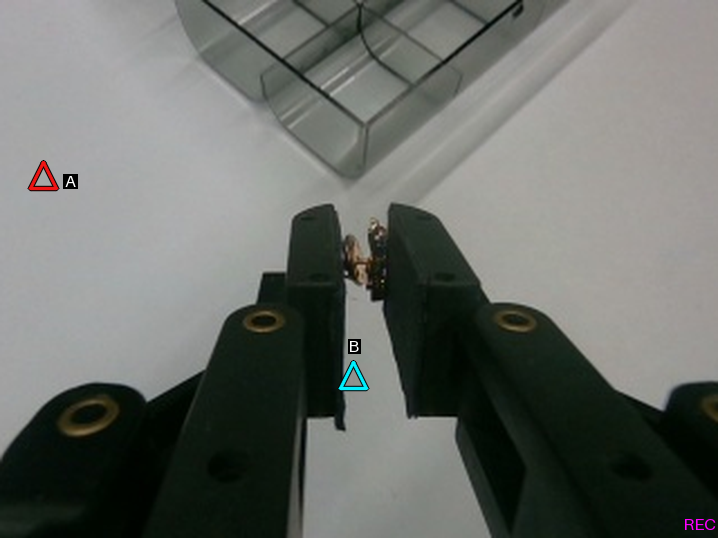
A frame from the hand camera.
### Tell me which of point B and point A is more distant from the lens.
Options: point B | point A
point A

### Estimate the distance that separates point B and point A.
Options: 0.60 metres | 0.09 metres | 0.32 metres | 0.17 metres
0.17 metres

